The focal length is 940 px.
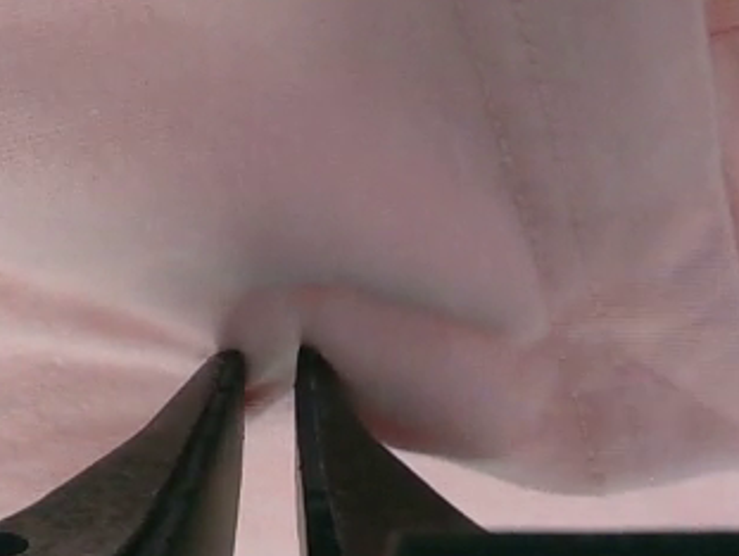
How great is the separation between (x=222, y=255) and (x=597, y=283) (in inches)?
2.32

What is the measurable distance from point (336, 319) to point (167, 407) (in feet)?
0.127

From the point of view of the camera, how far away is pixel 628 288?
0.493ft

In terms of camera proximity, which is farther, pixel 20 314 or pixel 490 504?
pixel 490 504

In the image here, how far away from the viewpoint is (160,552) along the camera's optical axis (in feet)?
0.248

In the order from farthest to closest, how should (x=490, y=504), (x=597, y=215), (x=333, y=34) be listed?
(x=490, y=504) > (x=597, y=215) > (x=333, y=34)

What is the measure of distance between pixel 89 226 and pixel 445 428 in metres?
0.070

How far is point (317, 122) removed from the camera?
0.127 metres

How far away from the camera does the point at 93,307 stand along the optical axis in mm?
145

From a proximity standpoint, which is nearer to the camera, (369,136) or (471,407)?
(369,136)

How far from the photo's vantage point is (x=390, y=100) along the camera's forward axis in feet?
0.415

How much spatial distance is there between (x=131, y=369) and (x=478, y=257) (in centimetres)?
6.1

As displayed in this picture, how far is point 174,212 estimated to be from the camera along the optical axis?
13.4cm

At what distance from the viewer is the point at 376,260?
14.2cm

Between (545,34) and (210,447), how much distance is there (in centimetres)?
6.8

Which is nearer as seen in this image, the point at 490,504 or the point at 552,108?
the point at 552,108

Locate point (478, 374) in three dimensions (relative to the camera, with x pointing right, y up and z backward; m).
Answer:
(0.018, -0.016, -0.158)

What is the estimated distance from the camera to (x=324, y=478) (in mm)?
95

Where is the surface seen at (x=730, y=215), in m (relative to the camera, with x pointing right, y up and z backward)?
(0.054, 0.010, -0.145)

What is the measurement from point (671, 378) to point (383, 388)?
0.049m

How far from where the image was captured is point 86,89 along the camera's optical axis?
12.1 cm

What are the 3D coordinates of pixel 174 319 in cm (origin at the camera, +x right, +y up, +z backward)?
(-3.1, -0.7, -14.8)

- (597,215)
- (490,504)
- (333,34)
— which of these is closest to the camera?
(333,34)
